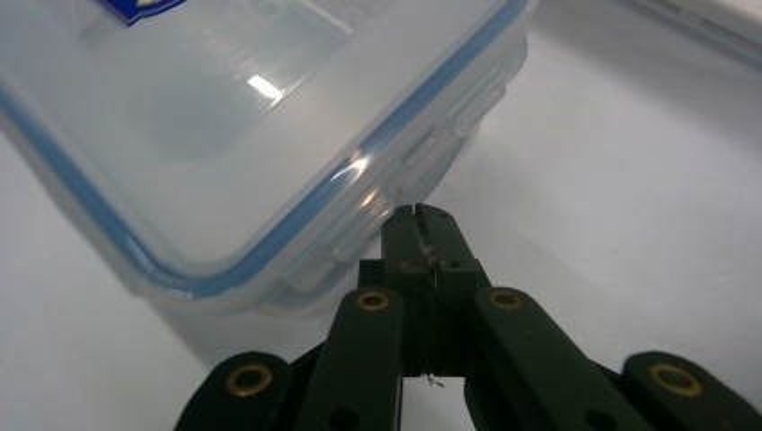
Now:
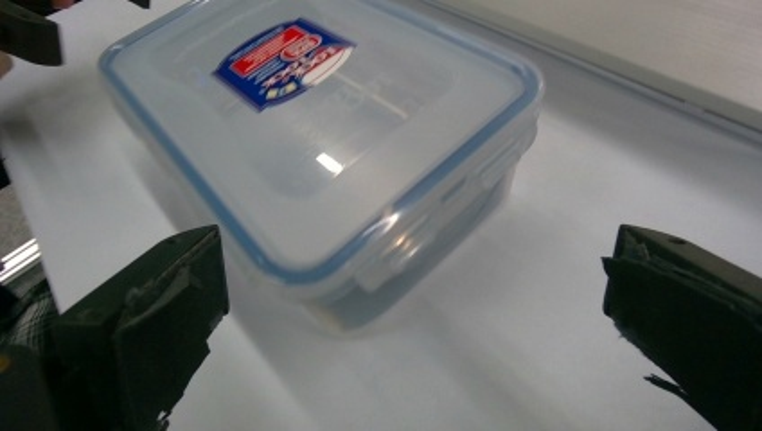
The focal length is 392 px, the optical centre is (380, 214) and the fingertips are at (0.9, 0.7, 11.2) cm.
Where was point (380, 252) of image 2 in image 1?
[323, 235]
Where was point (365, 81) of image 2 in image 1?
out of view
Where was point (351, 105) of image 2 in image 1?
[268, 14]
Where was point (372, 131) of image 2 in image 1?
[306, 53]
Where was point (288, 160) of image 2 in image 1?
[183, 99]
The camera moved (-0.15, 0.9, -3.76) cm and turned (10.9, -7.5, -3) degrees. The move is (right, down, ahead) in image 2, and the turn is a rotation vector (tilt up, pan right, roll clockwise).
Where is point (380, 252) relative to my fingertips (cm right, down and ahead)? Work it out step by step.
In image 1: (323, 235)
Lens distortion: small
With the camera's turn undone = (323, 235) rotated by (-10.9, 7.5, 3) degrees = (371, 309)
Disparity in y = 309 − 252 = 57 px
Pixels from centre = 309 − 214 = 95 px
Depth = (focal length × move down − pixels from centre × move ahead) / disparity = (392 × 0.9 − 95 × (-3.76)) / 57 = (352.8 − (-357.2)) / 57 = 710 / 57 = 12.5 cm
Right of the camera = (x − centre x) × depth / focal length = (380 − 380) × 12.5 / 392 = 0.0 cm
Down from the camera = (y − centre y) × depth / focal length = (252 − 214) × 12.5 / 392 = 1.2 cm
Offset = (right, down, depth) − fingertips = (0.0, 1.2, 12.5) − (0.9, 0.7, 11.2) = (-0.9, 0.5, 1.3) cm
Would the fingertips close on that exact spot? maybe
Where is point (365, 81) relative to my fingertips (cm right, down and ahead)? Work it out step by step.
In image 1: out of view, so can't triangulate
Estimated depth ≈ 15.5 cm
Right of the camera = (x − centre x) × depth / focal length = (365 − 380) × 15.5 / 392 = -0.6 cm
Down from the camera = (y − centre y) × depth / focal length = (81 − 214) × 15.5 / 392 = -5.3 cm
Offset = (right, down, depth) − fingertips = (-0.6, -5.3, 15.5) − (0.9, 0.7, 11.2) = (-1.5, -6.0, 4.3) cm
Would the fingertips close on that exact spot? no
